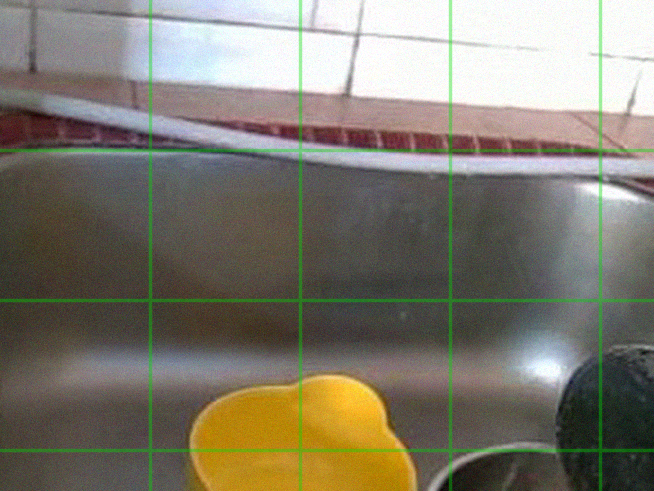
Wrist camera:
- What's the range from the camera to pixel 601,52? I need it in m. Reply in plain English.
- In camera coordinates, pixel 601,52 has a depth of 0.593 metres.
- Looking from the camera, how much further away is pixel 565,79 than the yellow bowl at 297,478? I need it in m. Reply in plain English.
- Seen from the camera, pixel 565,79 lies further off than the yellow bowl at 297,478 by about 0.161 metres.
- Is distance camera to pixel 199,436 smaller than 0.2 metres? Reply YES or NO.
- NO.
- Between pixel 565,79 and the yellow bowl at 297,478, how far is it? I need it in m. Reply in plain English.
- The estimated distance from pixel 565,79 to the yellow bowl at 297,478 is 0.314 metres.
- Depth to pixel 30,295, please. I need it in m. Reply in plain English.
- In this image, the depth of pixel 30,295 is roughly 0.436 metres.
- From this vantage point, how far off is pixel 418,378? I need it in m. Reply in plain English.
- Along the camera's viewing axis, pixel 418,378 is 0.535 metres out.
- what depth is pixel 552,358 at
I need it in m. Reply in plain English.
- The distance between the lens and pixel 552,358 is 0.543 metres.
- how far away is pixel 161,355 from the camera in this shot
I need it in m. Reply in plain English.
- Looking through the camera, pixel 161,355 is about 0.489 metres away.
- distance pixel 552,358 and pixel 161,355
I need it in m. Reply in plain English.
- In the real scene, pixel 552,358 and pixel 161,355 are separated by 0.230 metres, point to point.
